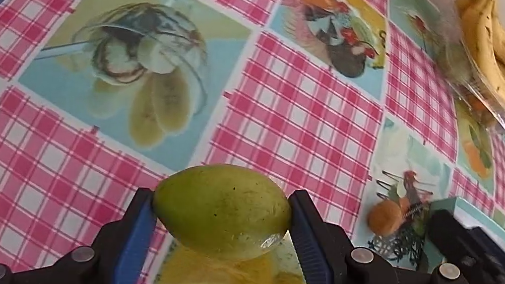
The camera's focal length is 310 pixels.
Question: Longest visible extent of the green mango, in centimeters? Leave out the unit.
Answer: 5

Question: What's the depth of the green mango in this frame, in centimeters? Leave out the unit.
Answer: 10

